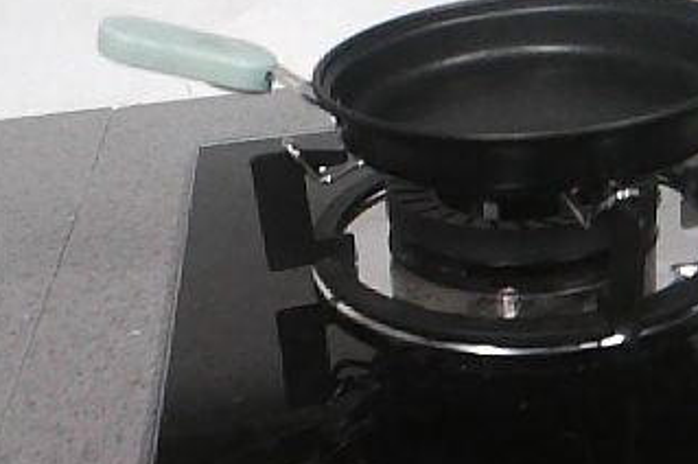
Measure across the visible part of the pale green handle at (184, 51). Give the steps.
True size ≈ 6.2 cm
Opposite edges: (98, 31), (272, 73)
Size in the image = sqrt((272 - 98)^2 + (73 - 31)^2) = 179 px
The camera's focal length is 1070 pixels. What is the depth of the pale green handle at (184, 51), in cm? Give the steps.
Distance from the camera = focal length * true size / size in the image = 1070 * 6.2 / 179 = 37.1 cm
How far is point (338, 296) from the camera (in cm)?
41.8
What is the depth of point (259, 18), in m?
0.668
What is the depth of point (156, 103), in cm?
68.5
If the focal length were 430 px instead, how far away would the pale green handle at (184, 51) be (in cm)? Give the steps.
Distance from the camera = focal length * true size / size in the image = 430 * 6.2 / 179 = 14.9 cm
